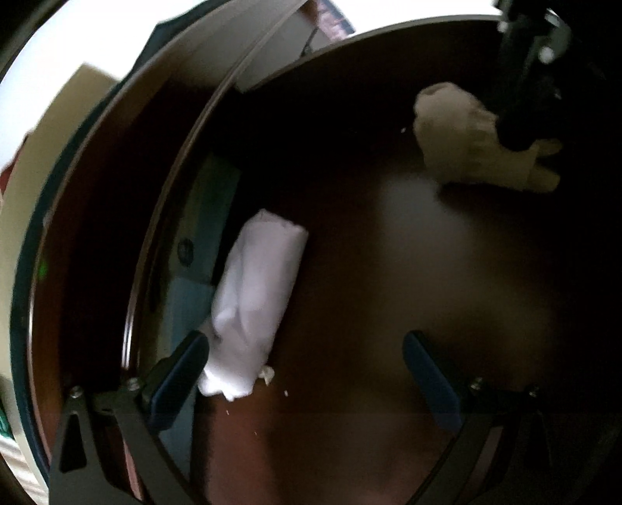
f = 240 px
Prompt: Which one is more distant from the lens: the spot at (123, 401) or the spot at (313, 202)?
Response: The spot at (313, 202)

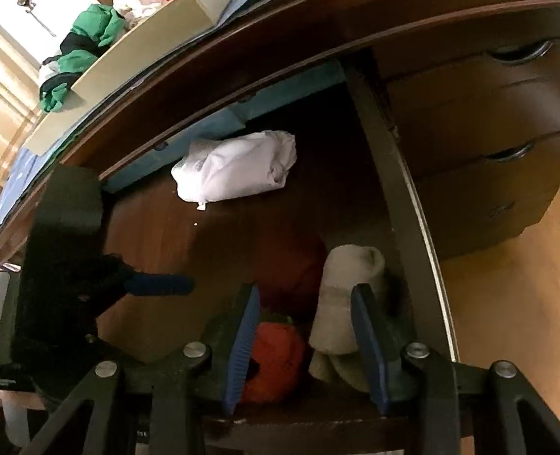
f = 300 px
Prompt: Which one is more distant from the lens: the spot at (328, 176) or the spot at (273, 343)?
Response: The spot at (328, 176)

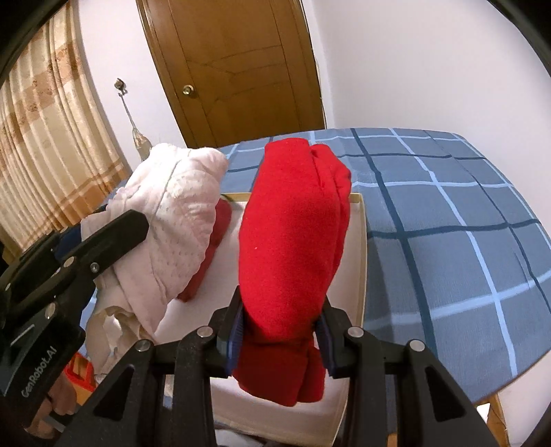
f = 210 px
Prompt: Which one is more distant from the lens: the spot at (381, 269) or the spot at (366, 68)?
Response: The spot at (366, 68)

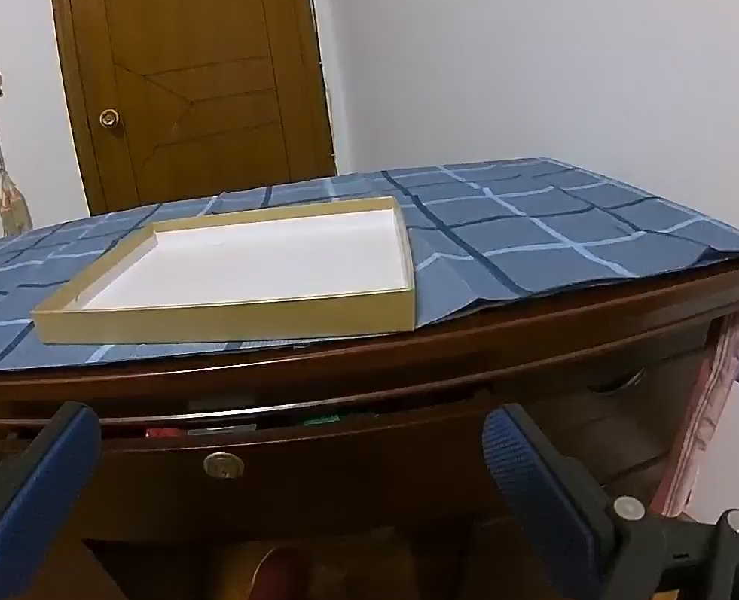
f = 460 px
Prompt: Which one is more distant from the lens: the spot at (106, 70) or the spot at (187, 246)?
Response: The spot at (106, 70)

